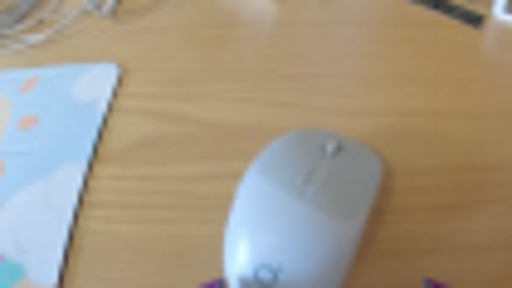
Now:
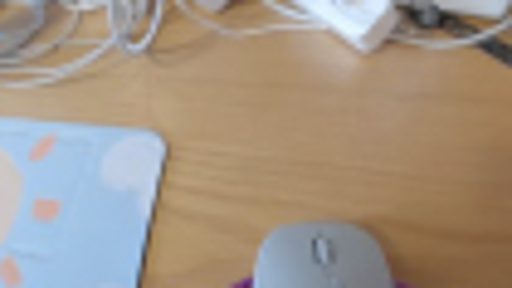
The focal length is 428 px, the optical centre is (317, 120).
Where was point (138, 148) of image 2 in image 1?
[100, 73]
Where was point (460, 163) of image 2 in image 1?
[352, 64]
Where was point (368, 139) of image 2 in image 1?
[275, 52]
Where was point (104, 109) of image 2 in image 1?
[77, 55]
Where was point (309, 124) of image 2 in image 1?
[230, 47]
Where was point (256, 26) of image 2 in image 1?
out of view
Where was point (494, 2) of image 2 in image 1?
out of view
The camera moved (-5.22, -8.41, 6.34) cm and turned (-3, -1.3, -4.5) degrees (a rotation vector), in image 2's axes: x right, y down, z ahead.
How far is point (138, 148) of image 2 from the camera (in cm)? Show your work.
Match in image 1: (100, 73)
Lens distortion: too large to triangulate
Depth ~ 24.9 cm
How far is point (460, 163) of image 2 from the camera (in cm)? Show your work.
Match in image 1: (352, 64)
Lens distortion: too large to triangulate
Depth ~ 25.7 cm
